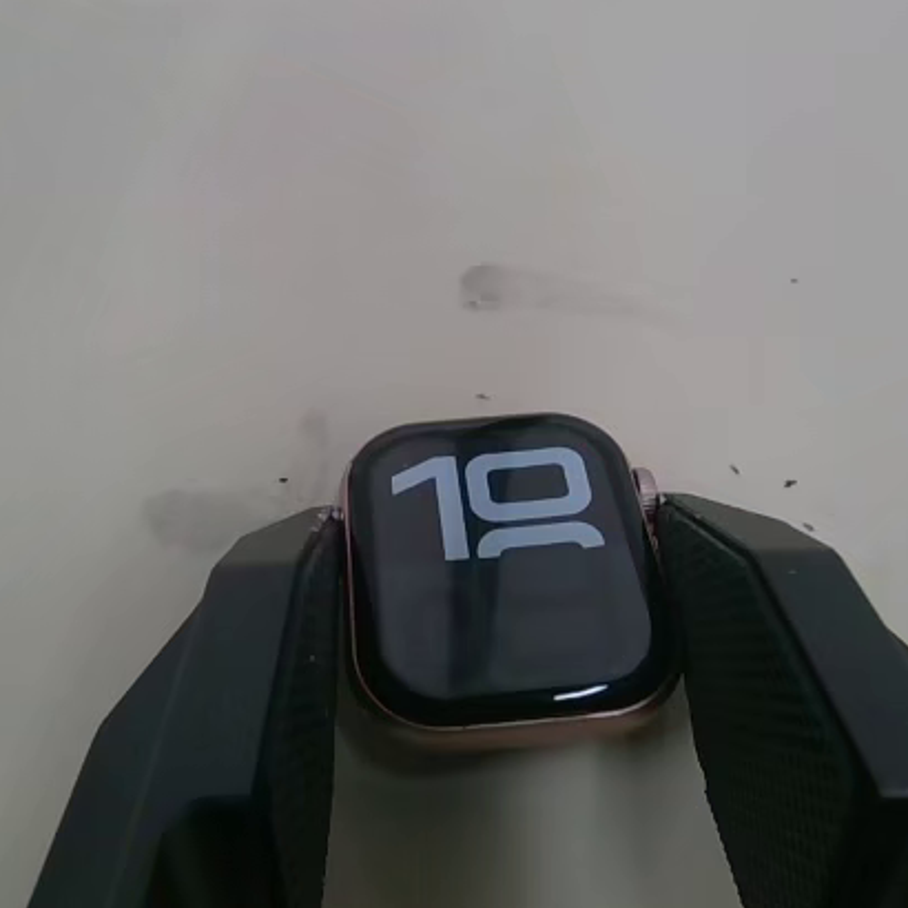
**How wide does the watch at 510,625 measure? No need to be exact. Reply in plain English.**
The watch at 510,625 measures 0.03 metres across.

